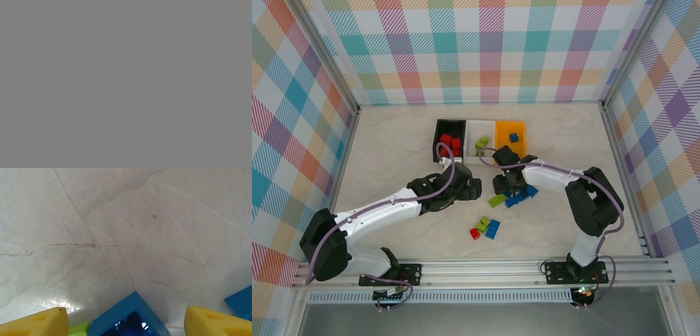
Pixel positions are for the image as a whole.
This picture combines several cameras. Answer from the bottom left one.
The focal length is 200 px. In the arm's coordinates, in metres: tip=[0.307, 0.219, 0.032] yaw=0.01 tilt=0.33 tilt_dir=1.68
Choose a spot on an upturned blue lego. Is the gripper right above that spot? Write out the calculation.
Upturned blue lego: pixel (130, 333)
Where the gripper would land: (126, 313)
Gap right in the image ≈ 0.003 m
Gap up in the image ≈ -0.009 m
Image right, in the arm's axes = (cos(yaw), sin(yaw)) = (cos(0.01), sin(0.01)) = (1.000, 0.010)
Image up, in the arm's axes = (-sin(yaw), cos(yaw)) = (-0.010, 1.000)
Move = gap right * image right + gap up * image up = 0.003 * (1.000, 0.010) + (-0.009) * (-0.010, 1.000) = (0.003, -0.009) m
Goal = tip + move = (0.307, 0.219) + (0.003, -0.009) = (0.310, 0.210) m
Distance to move = sqrt(0.003^2 + (-0.009)^2) = 0.009 m
Lined up (within 0.02 m)? 0.009 < 0.02, so yes
